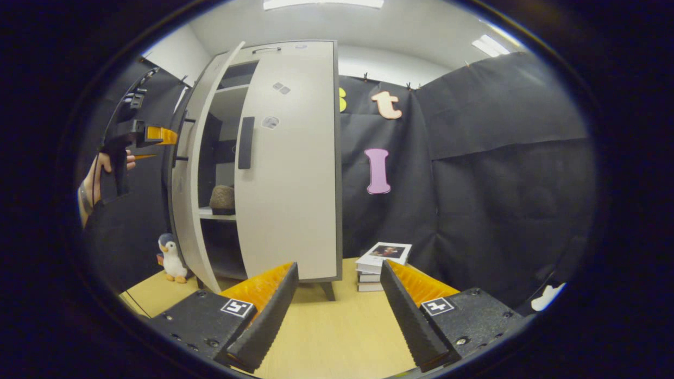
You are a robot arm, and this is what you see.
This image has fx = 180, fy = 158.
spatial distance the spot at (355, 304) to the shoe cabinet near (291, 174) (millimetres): 457
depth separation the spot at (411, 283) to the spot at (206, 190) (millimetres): 465
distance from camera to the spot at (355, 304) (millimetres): 408
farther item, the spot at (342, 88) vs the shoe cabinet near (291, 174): spot at (342, 88)
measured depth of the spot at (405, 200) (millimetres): 1033
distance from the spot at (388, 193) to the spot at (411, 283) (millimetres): 956
